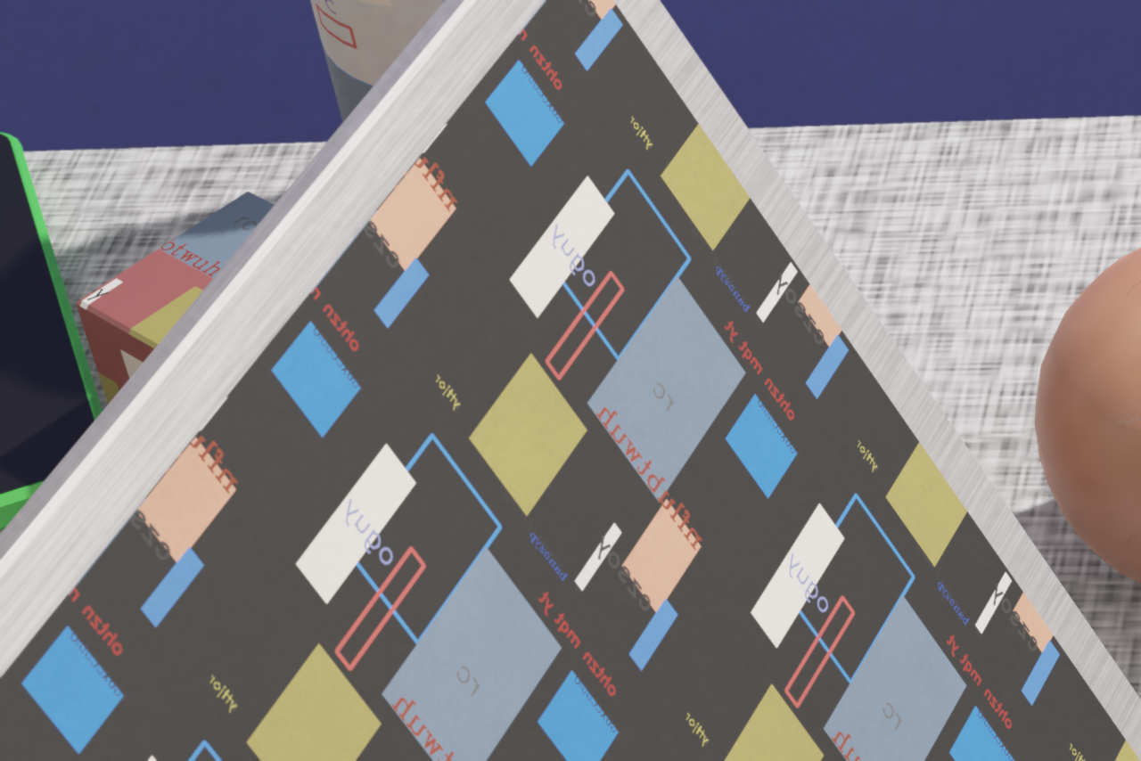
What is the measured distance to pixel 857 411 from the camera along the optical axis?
0.614 metres

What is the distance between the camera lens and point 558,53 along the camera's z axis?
0.584 metres

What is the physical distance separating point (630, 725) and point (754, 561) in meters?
0.039

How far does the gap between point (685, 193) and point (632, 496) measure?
50mm

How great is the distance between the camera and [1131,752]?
0.644 metres

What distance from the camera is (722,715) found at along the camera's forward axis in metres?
0.577

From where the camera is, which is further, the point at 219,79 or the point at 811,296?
the point at 219,79

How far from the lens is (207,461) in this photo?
0.518 meters

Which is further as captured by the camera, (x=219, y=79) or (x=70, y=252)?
(x=219, y=79)

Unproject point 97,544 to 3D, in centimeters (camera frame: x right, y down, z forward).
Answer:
(-5.8, 2.0, 50.2)

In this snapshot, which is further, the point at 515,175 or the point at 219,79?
the point at 219,79

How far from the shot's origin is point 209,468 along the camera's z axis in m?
0.518

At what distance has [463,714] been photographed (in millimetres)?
540

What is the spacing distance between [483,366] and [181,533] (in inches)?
2.47

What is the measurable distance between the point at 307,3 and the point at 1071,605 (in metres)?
0.422

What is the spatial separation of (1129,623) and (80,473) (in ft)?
0.949

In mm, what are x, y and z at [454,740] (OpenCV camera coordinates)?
(-15, 47, 538)

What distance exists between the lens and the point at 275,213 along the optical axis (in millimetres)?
544

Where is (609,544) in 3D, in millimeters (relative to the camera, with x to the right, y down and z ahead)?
(5, 23, 568)

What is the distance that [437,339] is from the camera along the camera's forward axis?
55.3 centimetres

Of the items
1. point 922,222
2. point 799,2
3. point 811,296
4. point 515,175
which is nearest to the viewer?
point 515,175

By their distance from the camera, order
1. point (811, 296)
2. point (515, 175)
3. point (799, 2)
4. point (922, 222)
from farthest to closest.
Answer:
point (799, 2)
point (922, 222)
point (811, 296)
point (515, 175)

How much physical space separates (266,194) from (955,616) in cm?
32.2
